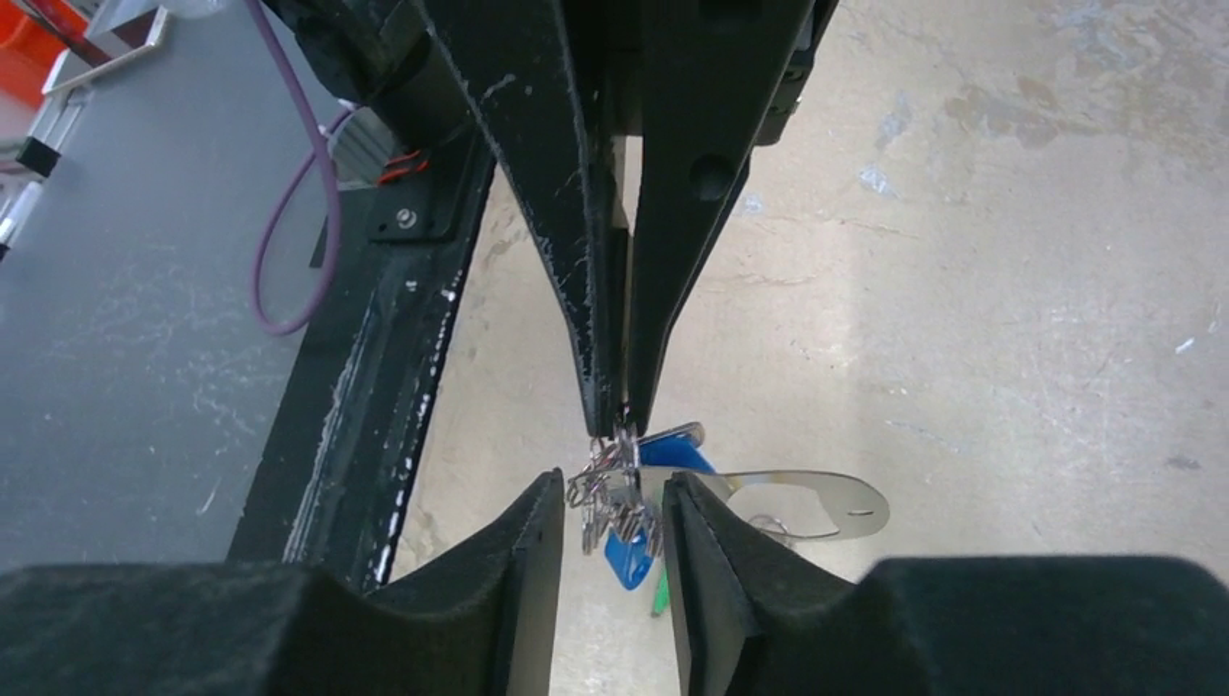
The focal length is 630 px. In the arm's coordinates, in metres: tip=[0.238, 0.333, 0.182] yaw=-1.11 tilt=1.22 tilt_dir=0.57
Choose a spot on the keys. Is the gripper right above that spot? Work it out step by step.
Keys: at (606, 492)
Where the gripper would land: (638, 482)
Offset right in the image ≈ -0.008 m
Offset up in the image ≈ -0.001 m
Image right, in the arm's axes = (cos(yaw), sin(yaw)) = (cos(-1.11), sin(-1.11)) = (0.445, -0.896)
Image up, in the arm's axes = (-sin(yaw), cos(yaw)) = (0.896, 0.445)
Move = offset right × image right + offset up × image up = -0.008 × (0.445, -0.896) + (-0.001) × (0.896, 0.445) = (-0.004, 0.007) m
Goal = tip + move = (0.238, 0.333) + (-0.004, 0.007) = (0.234, 0.340) m
Distance to move = √((-0.004)² + 0.007²) = 0.008 m
Lined up (within 0.02 m)? 0.008 < 0.02, so yes
